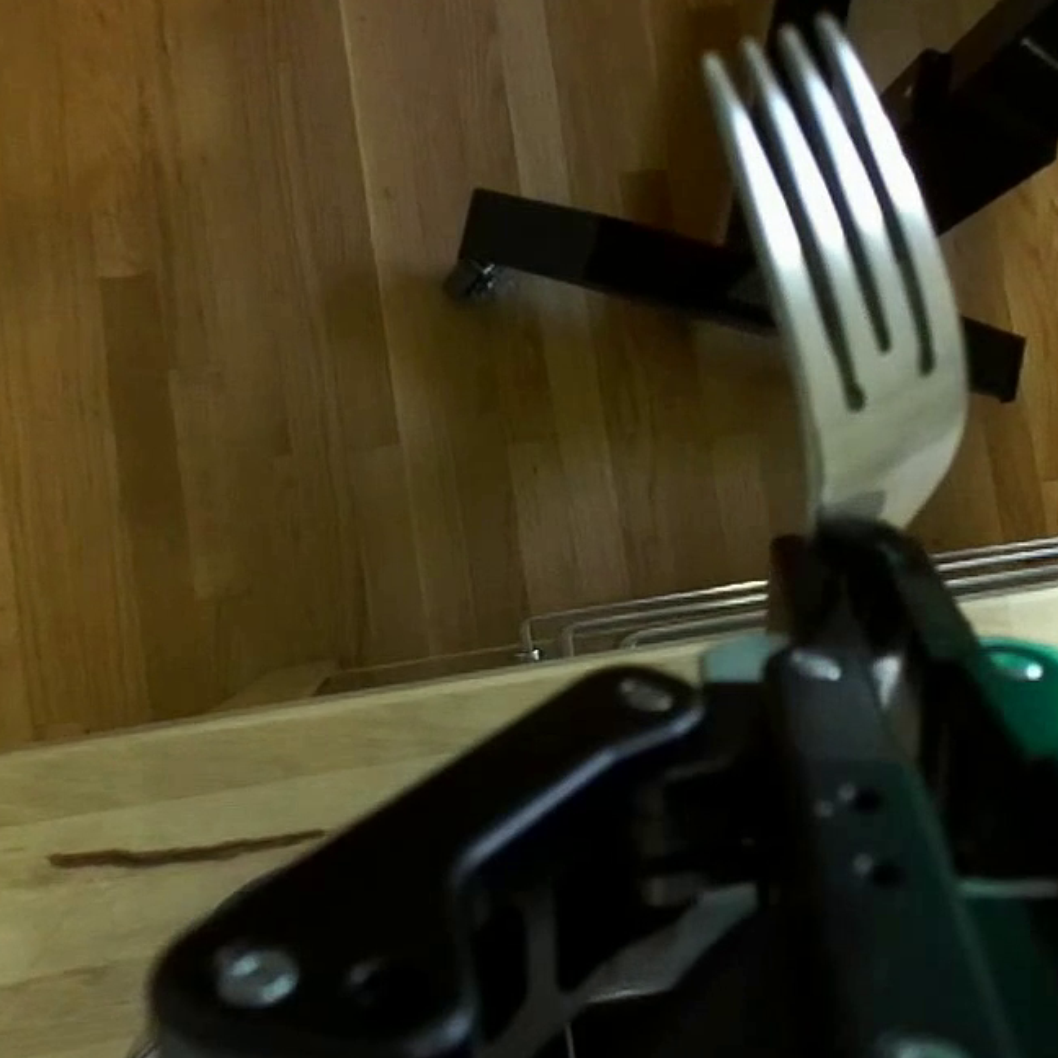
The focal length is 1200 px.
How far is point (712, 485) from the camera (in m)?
1.35
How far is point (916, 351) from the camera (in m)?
0.15
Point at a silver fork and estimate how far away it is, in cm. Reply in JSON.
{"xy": [854, 268], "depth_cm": 14.4}
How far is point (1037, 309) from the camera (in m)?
1.44
